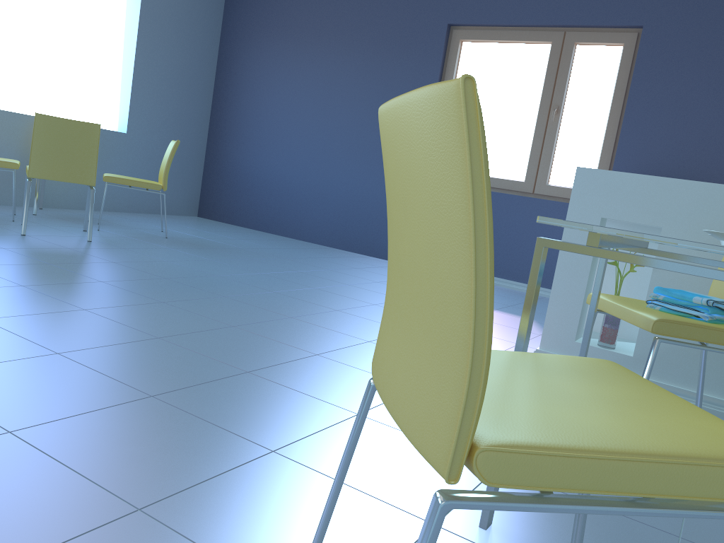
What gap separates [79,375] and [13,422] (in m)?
0.32

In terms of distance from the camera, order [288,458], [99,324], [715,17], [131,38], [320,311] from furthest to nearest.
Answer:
[131,38], [715,17], [320,311], [99,324], [288,458]

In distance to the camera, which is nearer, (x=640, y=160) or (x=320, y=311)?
(x=320, y=311)

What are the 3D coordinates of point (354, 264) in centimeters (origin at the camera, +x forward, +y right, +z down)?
(474, -6, -5)

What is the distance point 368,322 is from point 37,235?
2.19m

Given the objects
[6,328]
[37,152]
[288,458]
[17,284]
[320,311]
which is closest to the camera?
[288,458]

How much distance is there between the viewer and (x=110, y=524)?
3.27 ft

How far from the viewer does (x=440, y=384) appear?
0.62 meters

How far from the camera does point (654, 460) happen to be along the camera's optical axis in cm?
62

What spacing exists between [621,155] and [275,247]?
2.65 meters

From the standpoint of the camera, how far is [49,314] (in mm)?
2110

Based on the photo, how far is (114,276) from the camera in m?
2.90

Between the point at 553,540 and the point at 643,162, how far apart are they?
374 centimetres

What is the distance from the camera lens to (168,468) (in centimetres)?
121

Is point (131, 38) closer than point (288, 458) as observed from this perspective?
No

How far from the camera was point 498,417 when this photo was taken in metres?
0.67

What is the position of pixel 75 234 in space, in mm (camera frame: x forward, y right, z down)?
(3962, -1812, -235)

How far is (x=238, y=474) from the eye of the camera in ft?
4.03

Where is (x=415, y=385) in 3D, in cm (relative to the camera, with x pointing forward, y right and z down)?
(67, 6, 12)

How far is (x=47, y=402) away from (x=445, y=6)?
4580 mm

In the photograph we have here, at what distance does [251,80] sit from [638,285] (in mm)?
4540

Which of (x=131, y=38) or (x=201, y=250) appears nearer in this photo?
(x=201, y=250)

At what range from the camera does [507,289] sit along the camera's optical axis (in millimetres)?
4763
